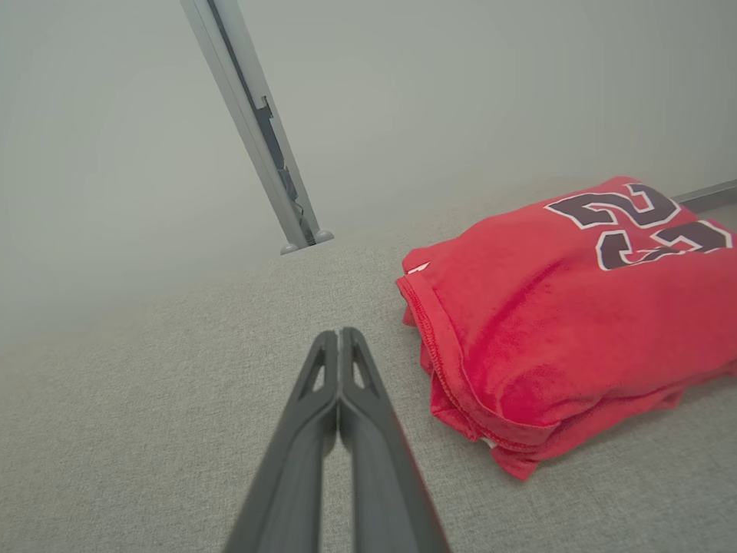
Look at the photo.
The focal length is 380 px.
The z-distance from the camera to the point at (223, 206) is 71.2 centimetres.
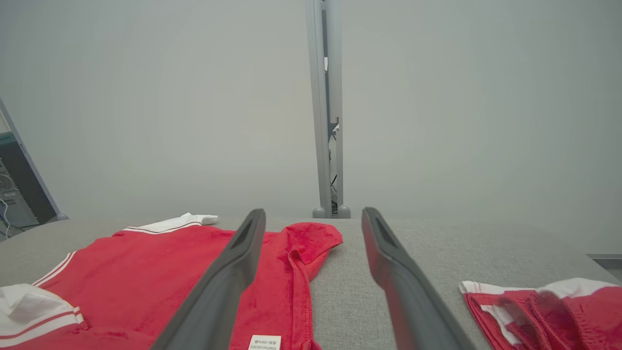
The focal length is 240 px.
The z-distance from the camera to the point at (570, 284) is 20.6 centimetres.
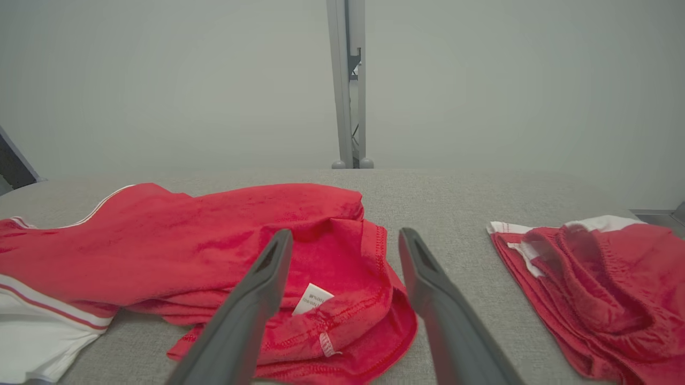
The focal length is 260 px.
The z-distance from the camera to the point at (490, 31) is 52.5 centimetres.
